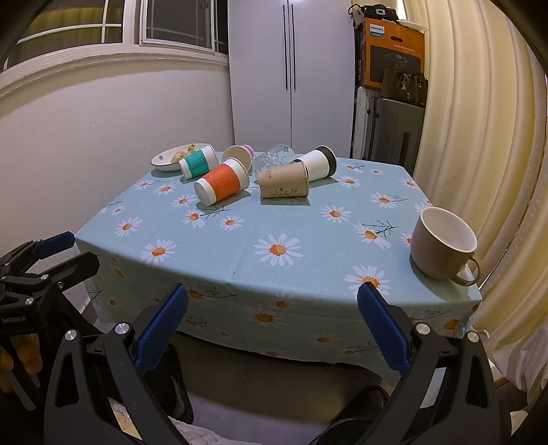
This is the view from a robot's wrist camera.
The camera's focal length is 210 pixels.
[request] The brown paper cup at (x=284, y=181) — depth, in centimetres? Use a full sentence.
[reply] The range from the camera to the brown paper cup at (x=284, y=181) is 37.1 cm.
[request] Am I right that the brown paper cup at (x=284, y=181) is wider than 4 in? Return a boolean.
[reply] false
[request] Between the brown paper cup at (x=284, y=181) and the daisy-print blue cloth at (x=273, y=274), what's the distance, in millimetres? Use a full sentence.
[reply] The vector from the brown paper cup at (x=284, y=181) to the daisy-print blue cloth at (x=273, y=274) has a length of 182 mm.
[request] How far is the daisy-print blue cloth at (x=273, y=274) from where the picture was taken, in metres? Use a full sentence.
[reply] The range from the camera to the daisy-print blue cloth at (x=273, y=274) is 0.259 m.
